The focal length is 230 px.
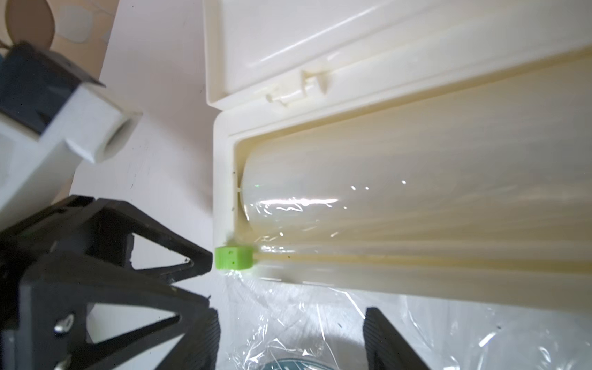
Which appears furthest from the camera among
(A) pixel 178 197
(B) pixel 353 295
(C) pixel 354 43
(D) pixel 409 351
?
(A) pixel 178 197

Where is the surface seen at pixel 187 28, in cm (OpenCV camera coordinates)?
(-14.2, -19.0, 30.1)

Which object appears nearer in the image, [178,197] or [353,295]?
[353,295]

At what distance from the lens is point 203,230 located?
0.796 feet

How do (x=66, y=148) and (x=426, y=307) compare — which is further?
(x=426, y=307)

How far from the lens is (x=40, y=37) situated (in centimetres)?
40.4

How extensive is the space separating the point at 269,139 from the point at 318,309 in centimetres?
12.4

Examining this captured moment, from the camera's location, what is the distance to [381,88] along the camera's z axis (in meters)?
0.108

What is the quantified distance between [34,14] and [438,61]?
0.635 m

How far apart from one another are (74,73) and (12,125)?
0.110 ft

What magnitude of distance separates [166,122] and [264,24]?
0.738ft

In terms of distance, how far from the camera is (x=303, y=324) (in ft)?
0.595

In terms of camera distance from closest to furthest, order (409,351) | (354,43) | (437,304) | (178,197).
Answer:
(409,351) → (354,43) → (437,304) → (178,197)

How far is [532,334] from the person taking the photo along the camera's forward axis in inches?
4.93

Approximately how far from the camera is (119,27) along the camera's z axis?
1.392 ft

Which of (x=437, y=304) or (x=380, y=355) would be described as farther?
(x=437, y=304)

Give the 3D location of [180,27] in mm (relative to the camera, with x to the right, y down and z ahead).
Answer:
(-156, -195, 309)

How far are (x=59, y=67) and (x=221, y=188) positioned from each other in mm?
89

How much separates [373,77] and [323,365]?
181 millimetres

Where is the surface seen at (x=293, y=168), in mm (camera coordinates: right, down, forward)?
(-2, -8, 123)

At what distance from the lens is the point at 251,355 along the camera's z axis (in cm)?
20.0

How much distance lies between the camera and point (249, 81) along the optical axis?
13.4 cm

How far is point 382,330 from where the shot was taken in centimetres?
8.2
